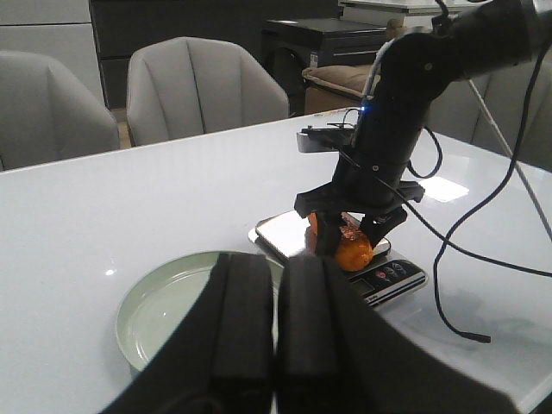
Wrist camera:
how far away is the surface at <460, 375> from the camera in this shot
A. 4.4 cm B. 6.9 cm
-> B.
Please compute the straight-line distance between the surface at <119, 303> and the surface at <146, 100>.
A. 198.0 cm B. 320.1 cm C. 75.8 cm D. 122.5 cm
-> C.
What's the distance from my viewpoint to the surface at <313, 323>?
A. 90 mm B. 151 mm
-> A.
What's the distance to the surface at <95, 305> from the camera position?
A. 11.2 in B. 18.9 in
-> B.
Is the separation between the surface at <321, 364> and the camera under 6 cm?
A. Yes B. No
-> B.
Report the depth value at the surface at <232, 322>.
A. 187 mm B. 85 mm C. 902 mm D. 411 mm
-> B.
